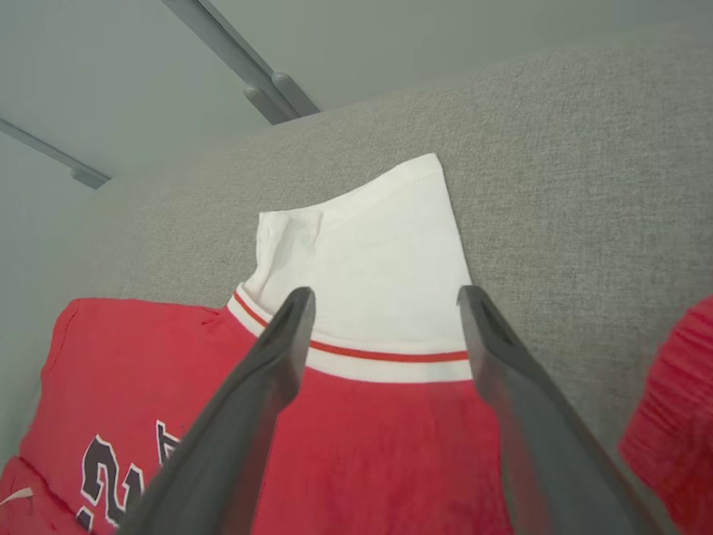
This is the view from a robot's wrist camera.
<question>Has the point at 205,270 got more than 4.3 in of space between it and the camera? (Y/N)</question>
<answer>Y.</answer>
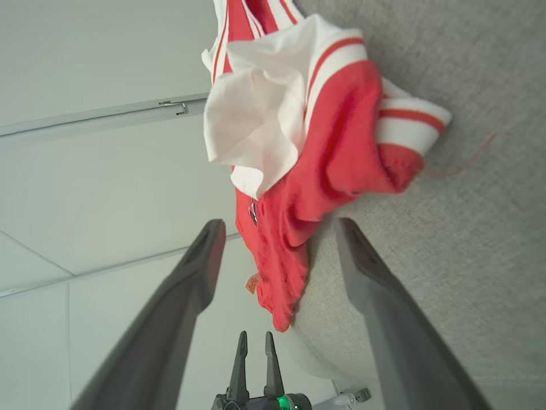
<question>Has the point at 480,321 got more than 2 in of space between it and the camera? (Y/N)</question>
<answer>Y.</answer>
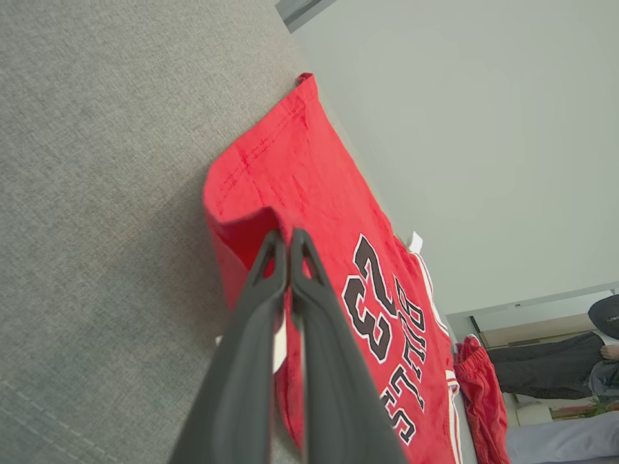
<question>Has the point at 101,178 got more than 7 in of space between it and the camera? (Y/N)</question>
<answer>N.</answer>
